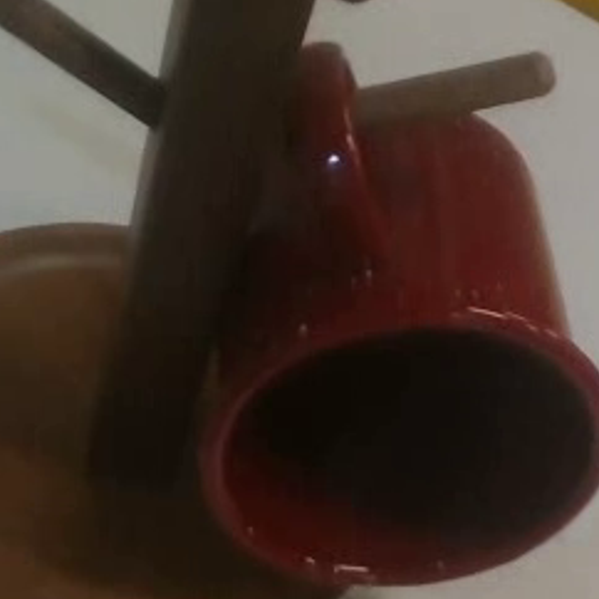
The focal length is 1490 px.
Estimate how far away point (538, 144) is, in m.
0.551
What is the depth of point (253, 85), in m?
0.300
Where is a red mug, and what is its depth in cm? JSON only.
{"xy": [407, 426], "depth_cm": 40.8}
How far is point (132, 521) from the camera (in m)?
0.394
